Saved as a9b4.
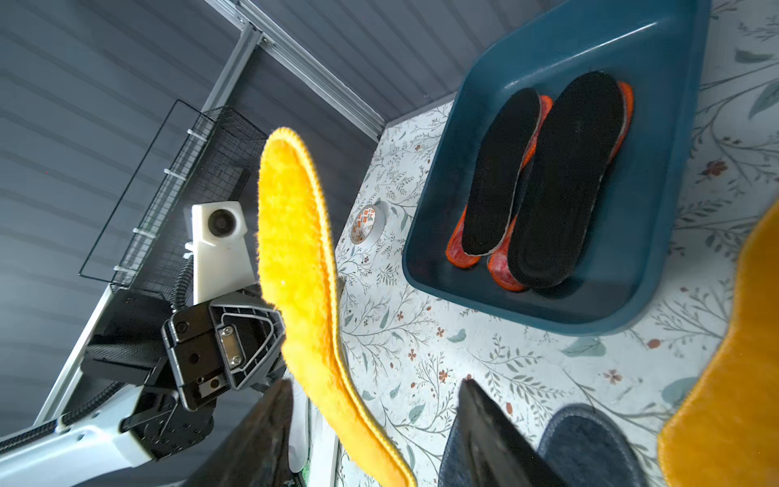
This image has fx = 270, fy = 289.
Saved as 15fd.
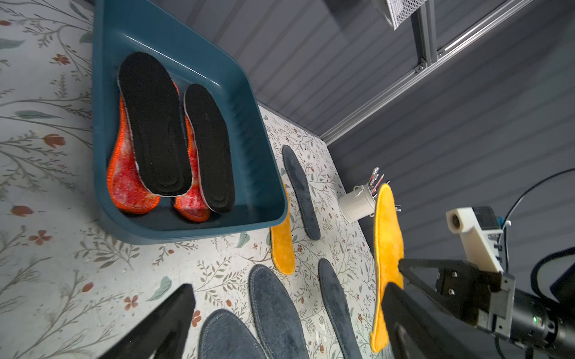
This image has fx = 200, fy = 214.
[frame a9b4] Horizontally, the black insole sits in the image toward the right.
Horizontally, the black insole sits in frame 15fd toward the left.
